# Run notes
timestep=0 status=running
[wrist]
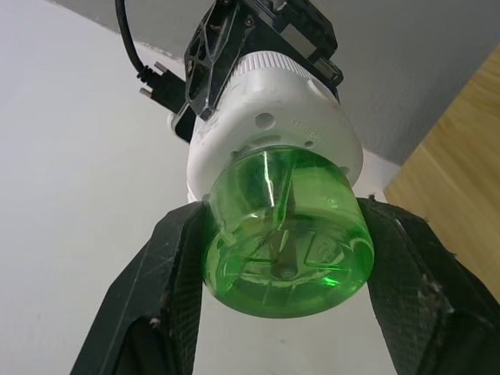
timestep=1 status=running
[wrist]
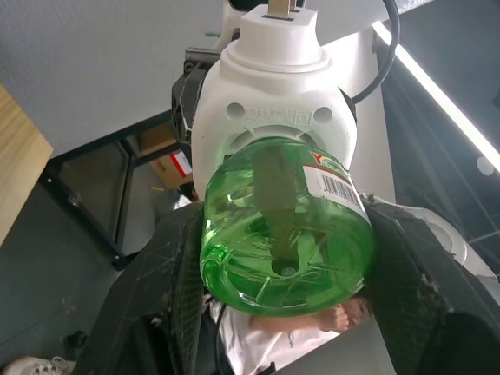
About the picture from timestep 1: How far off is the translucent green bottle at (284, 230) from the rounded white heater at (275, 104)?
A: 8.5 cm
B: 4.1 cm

B

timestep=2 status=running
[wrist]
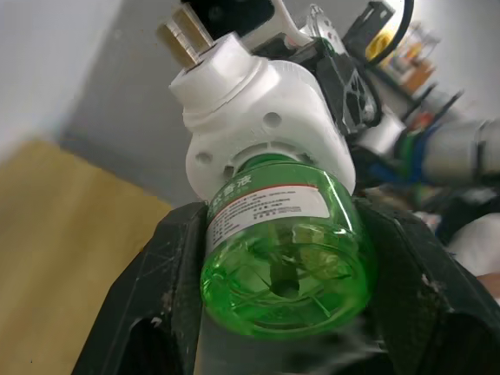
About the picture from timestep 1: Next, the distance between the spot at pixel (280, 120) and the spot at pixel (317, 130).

1.3 cm

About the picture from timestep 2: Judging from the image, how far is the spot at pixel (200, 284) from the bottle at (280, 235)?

2.2 cm

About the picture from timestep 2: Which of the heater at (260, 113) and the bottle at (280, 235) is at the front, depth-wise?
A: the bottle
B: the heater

A

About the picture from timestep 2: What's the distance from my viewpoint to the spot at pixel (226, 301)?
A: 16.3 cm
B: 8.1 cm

B

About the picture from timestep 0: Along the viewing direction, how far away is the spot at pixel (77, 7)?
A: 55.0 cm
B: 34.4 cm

A

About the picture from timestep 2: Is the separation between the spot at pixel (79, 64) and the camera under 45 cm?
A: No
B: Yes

A

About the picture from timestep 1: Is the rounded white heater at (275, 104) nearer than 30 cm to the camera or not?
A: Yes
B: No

A

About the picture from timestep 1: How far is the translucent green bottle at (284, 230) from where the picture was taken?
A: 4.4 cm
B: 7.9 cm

B

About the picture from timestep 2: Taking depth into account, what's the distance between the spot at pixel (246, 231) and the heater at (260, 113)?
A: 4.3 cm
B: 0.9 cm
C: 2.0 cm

A

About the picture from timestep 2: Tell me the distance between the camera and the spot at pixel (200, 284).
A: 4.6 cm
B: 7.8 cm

B

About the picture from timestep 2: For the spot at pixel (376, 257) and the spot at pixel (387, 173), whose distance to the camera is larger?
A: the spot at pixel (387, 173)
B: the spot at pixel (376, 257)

A

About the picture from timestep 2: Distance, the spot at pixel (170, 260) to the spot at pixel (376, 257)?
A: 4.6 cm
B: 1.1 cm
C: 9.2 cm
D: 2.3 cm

A

